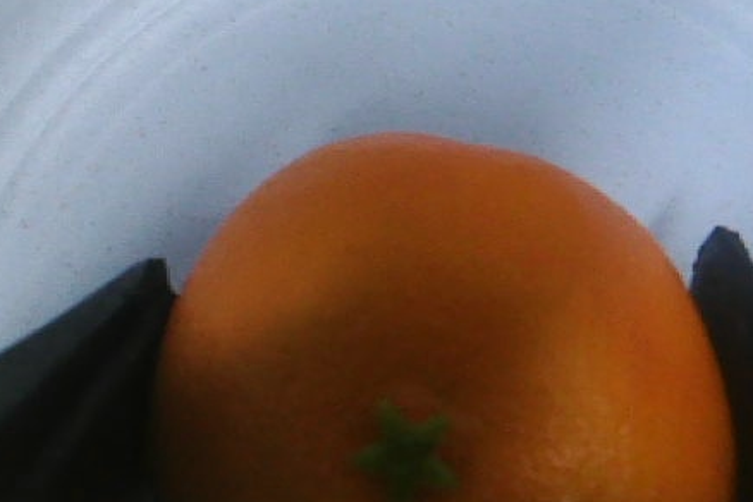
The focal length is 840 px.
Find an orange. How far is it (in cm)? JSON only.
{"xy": [442, 387], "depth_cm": 8.4}
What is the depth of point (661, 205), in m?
0.158
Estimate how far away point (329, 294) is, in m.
0.088
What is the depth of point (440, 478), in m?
0.080
